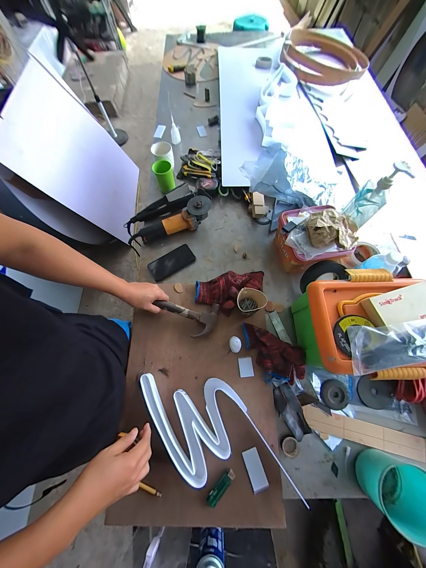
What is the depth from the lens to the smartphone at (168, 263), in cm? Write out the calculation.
Edge pixels: (150, 275), (192, 251)
Actual size parallel to the image plane ~ 17.5 cm
Size in the image = sqrt((192 - 150)**2 + (275 - 251)**2) = 48 px
Focal length ~ 190 px
Distance from the camera = focal length * actual size / size in the image = 190 * 17.5 / 48 = 69.3 cm
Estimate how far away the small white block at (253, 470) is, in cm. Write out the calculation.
Edge pixels: (248, 449), (262, 491)
Actual size parallel to the image plane ~ 10.9 cm
Size in the image = sqrt((262 - 248)**2 + (491 - 449)**2) = 44 px
Distance from the camera = focal length * actual size / size in the image = 190 * 10.9 / 44 = 47.1 cm
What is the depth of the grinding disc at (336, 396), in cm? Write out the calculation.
Edge pixels: (334, 379), (335, 410)
Actual size parallel to the image plane ~ 8.9 cm
Size in the image = sqrt((335 - 334)**2 + (410 - 379)**2) = 31 px
Distance from the camera = focal length * actual size / size in the image = 190 * 8.9 / 31 = 54.5 cm
